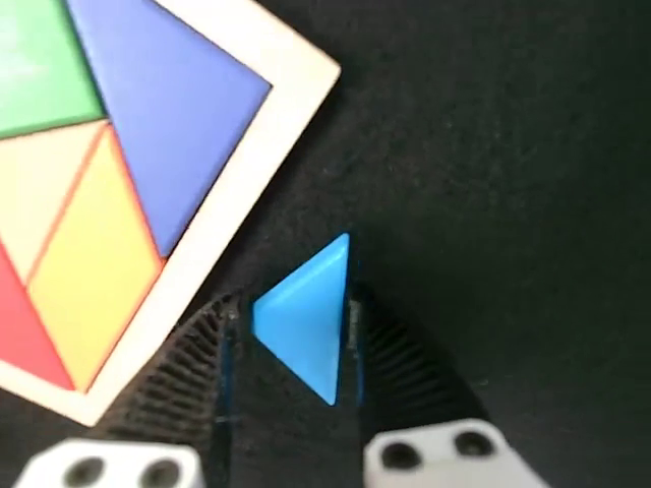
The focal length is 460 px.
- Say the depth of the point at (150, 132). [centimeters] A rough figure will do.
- 10 centimeters, roughly.
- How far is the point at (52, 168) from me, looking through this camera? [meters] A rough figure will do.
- It's 0.11 meters away.
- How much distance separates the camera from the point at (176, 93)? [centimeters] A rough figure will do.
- 10 centimeters or so.
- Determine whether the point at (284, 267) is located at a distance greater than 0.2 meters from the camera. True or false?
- False.
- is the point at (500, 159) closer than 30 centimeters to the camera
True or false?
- True.
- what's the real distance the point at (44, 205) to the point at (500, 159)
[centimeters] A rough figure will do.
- Somewhere around 11 centimeters.
